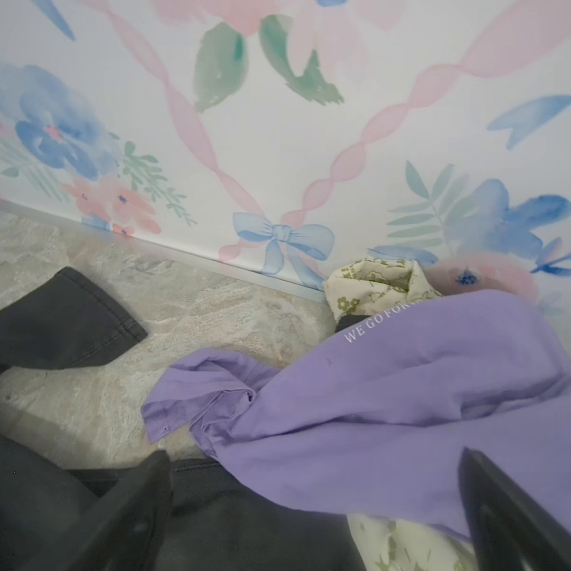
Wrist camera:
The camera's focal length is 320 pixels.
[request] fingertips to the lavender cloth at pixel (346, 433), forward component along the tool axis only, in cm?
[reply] Estimated 13.3 centimetres.
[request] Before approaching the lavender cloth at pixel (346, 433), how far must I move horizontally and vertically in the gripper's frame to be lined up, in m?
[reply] Move 0.027 metres to the right and 0.145 metres down.
